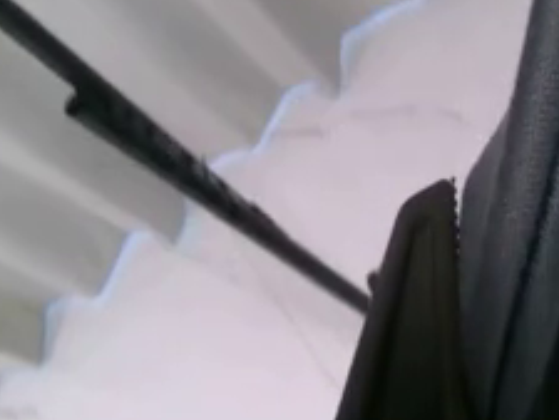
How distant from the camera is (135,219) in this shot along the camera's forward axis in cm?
155.9

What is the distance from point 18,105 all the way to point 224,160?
1.334 ft

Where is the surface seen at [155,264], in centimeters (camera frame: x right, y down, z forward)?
(-23.2, 10.8, 160.6)

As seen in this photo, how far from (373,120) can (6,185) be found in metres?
0.65

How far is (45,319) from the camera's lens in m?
1.68

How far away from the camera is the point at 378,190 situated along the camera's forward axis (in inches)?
54.99

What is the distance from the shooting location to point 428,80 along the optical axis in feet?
4.74

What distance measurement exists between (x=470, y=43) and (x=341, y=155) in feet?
1.01

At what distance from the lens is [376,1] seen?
5.094 feet

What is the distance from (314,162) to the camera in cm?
150.6

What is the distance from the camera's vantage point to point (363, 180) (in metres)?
1.43

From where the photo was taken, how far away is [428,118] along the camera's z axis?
4.625ft

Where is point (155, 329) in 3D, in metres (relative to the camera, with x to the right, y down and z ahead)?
(-0.223, 0.223, 1.533)

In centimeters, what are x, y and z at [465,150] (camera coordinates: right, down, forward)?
(31.6, -9.9, 133.4)

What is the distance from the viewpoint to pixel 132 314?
157.9 cm
